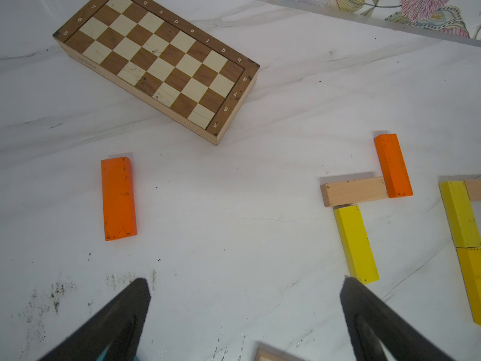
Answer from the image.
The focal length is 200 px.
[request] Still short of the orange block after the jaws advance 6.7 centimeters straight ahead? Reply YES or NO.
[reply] YES
